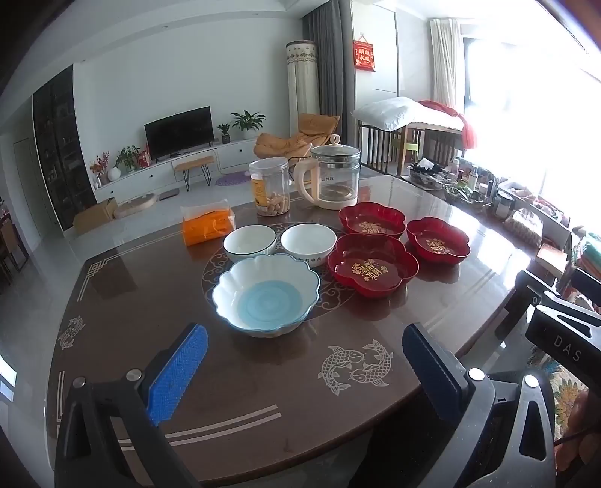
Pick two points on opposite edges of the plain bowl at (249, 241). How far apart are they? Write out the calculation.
Physical span ≈ 11.1 cm
Edges: (223, 247), (276, 236)
Span in pixels = √((276 − 223)² + (247 − 236)²) = 54 px
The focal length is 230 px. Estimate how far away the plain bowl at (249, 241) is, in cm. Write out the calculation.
Distance from the camera = focal length × physical span / span in pixels = 230 × 11.1 / 54 = 47.3 cm
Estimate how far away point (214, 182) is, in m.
2.45
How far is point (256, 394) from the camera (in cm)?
26.8
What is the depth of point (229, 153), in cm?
249.1
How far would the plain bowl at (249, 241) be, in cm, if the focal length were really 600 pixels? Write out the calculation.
Distance from the camera = focal length × physical span / span in pixels = 600 × 11.1 / 54 = 123.3 cm
